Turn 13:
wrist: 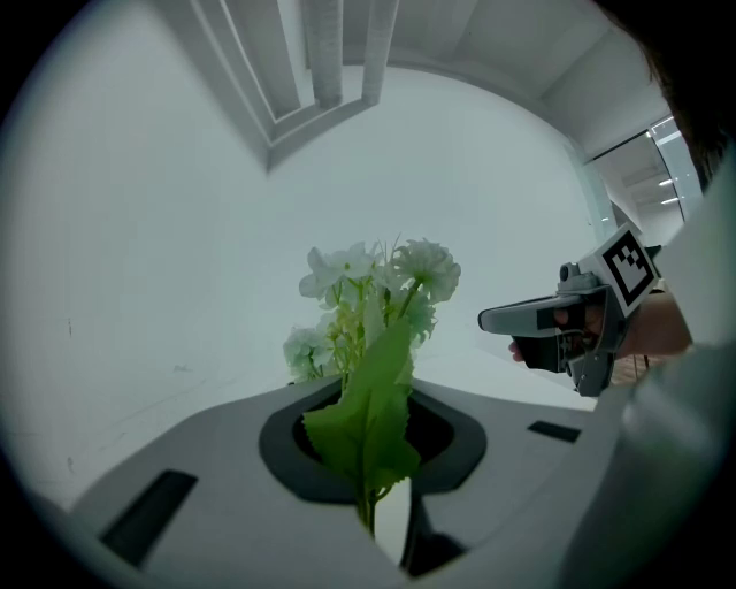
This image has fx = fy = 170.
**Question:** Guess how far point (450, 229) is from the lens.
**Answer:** 636 mm

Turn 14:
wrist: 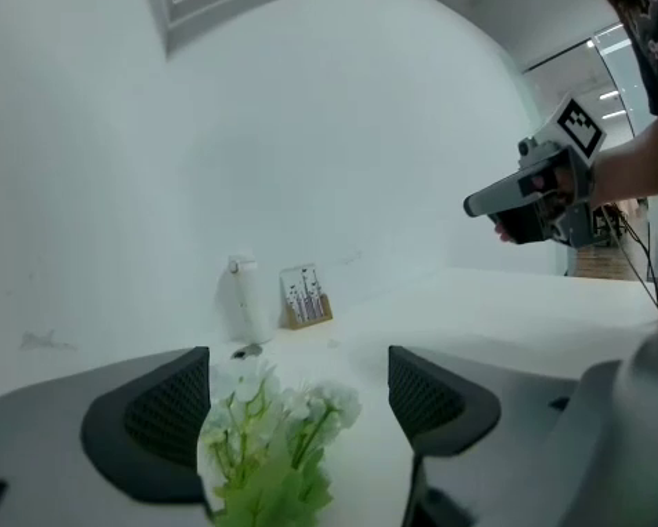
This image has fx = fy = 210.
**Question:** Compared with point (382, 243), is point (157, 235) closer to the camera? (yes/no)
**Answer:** yes

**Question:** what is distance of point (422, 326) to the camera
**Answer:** 408 mm

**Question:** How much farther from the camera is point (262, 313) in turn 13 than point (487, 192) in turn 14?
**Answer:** 349 mm

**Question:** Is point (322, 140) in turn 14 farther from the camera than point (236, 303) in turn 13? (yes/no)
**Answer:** yes

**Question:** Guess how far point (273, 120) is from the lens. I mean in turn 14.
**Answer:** 461 mm

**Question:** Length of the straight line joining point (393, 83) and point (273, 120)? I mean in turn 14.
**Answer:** 495 mm

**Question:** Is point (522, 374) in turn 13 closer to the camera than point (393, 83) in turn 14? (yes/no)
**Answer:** yes

